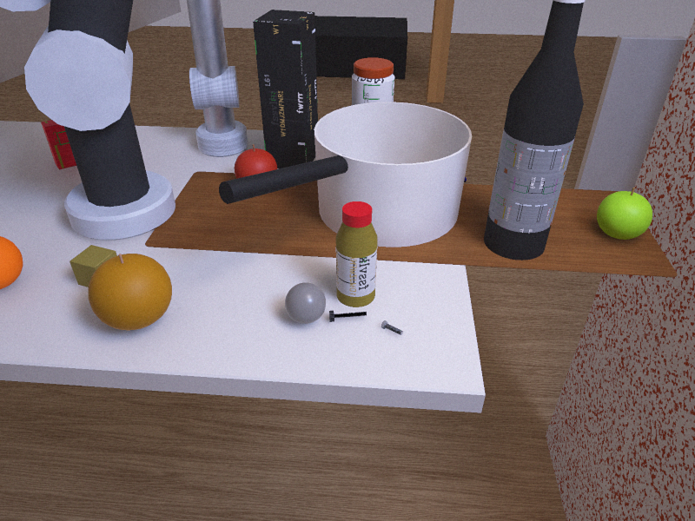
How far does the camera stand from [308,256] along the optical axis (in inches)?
26.26

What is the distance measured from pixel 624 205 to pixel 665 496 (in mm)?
491

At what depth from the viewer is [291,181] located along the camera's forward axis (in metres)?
0.567

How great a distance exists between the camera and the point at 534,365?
1.642 m

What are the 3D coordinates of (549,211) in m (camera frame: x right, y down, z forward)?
(0.234, -0.057, 0.627)

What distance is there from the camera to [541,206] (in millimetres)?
616

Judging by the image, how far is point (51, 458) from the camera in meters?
1.379

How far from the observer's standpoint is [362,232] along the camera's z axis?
0.542m

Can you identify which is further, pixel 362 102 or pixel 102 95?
pixel 362 102

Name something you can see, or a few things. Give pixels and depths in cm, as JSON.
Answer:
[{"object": "bolt", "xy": [347, 314], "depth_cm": 57.0}, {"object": "ball", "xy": [305, 303], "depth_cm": 54.3}, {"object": "bottle", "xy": [356, 256], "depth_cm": 55.1}, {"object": "box", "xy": [287, 84], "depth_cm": 77.2}]

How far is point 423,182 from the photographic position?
0.631 metres

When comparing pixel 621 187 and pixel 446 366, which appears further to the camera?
pixel 621 187

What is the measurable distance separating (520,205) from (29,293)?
563 mm

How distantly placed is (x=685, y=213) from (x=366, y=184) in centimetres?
52.9

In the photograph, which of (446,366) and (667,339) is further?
(667,339)

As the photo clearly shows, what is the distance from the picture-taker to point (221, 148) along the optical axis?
0.878m

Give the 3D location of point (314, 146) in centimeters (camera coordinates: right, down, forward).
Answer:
(-5.4, -18.4, 87.1)

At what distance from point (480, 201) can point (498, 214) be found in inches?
5.32
